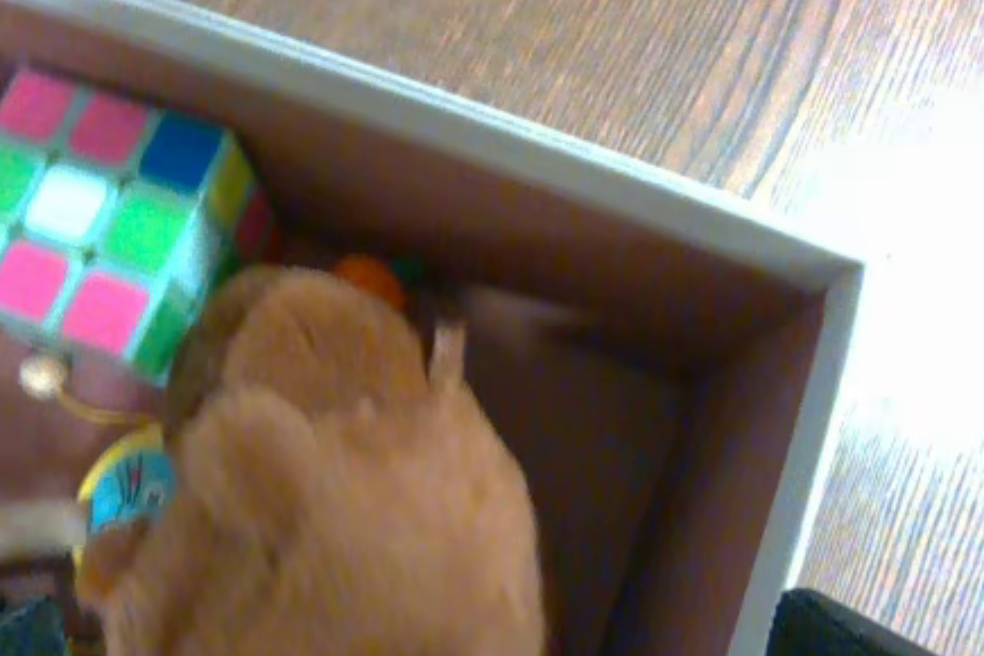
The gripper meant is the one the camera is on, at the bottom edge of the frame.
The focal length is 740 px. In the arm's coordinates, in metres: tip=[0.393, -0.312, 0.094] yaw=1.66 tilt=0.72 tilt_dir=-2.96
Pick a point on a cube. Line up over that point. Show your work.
Cube: pixel (100, 220)
Going straight down, the gripper lands at: (428, 624)
Error right in the image ≈ -0.072 m
Error up in the image ≈ 0.079 m
Image right, in the arm's axes = (cos(yaw), sin(yaw)) = (cos(1.66), sin(1.66)) = (-0.089, 0.996)
Image up, in the arm's axes = (-sin(yaw), cos(yaw)) = (-0.996, -0.089)
Move = error right × image right + error up × image up = -0.072 × (-0.089, 0.996) + 0.079 × (-0.996, -0.089) = (-0.072, -0.079) m
Target = tip + move = (0.393, -0.312) + (-0.072, -0.079) = (0.321, -0.391) m
Distance to move = √((-0.072)² + (-0.079)²) = 0.107 m
Lined up before the move (within 0.02 m)? 0.107 ≥ 0.02, so no
